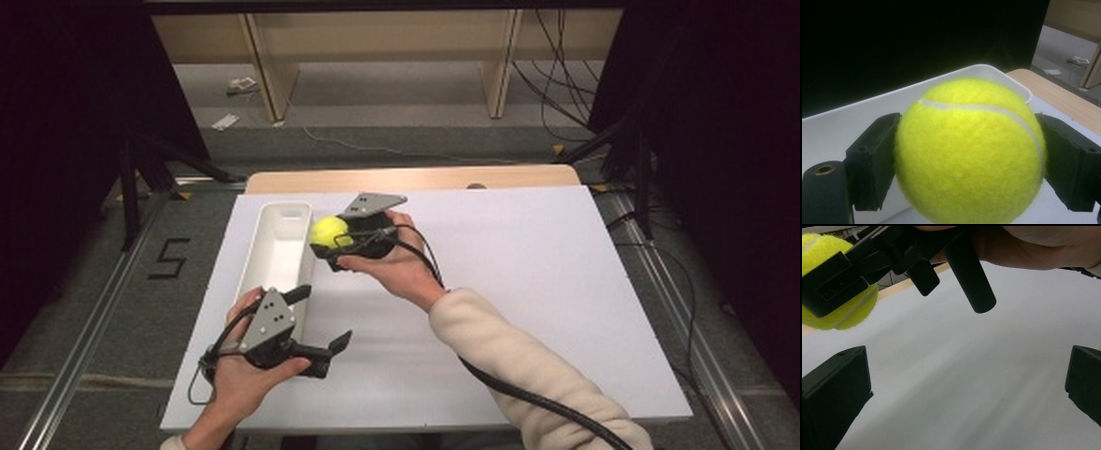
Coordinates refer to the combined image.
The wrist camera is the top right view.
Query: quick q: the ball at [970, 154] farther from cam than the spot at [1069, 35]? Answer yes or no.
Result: No.
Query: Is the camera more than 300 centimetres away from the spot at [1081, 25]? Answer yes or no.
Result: No.
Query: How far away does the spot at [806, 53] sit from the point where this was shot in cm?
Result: About 93.3 centimetres.
